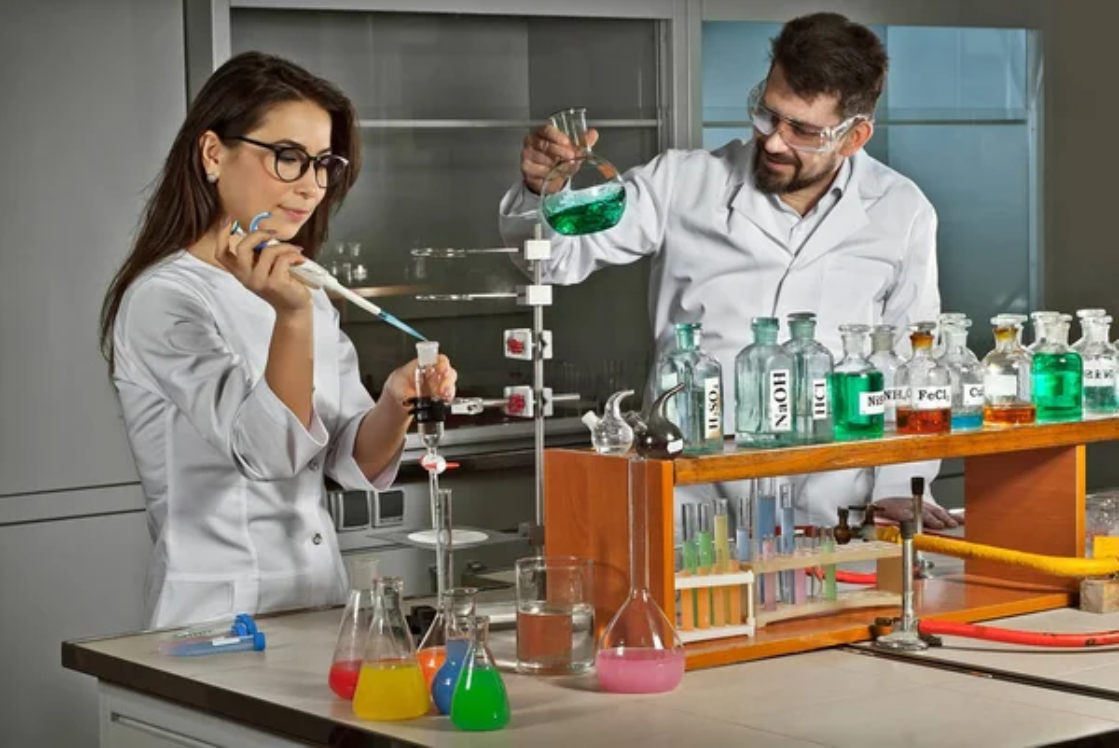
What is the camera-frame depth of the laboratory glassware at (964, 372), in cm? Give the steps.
Edges: (954, 320), (972, 429)
Real span parallel to the image plane ≈ 15.1 cm
Span in pixels = sqrt((972 - 954)^2 + (429 - 320)^2) = 110 px
Focal length ≈ 2670 px
Distance = focal length * real span / span in pixels = 2670 * 15.1 / 110 = 366.5 cm
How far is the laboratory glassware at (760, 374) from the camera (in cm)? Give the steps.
Edges: (764, 316), (764, 447)
Real span parallel to the image plane ≈ 16.5 cm
Span in pixels = 447 - 316 = 131 px
Distance = focal length * real span / span in pixels = 2670 * 16.5 / 131 = 336.3 cm
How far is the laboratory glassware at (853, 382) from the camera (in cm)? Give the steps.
Edges: (854, 324), (859, 439)
Real span parallel to the image plane ≈ 15.1 cm
Span in pixels = sqrt((859 - 854)^2 + (439 - 324)^2) = 115 px
Distance = focal length * real span / span in pixels = 2670 * 15.1 / 115 = 350.6 cm
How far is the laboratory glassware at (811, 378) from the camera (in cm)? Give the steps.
Edges: (804, 312), (818, 443)
Real span parallel to the image plane ≈ 16.9 cm
Span in pixels = sqrt((818 - 804)^2 + (443 - 312)^2) = 132 px
Distance = focal length * real span / span in pixels = 2670 * 16.9 / 132 = 341.8 cm
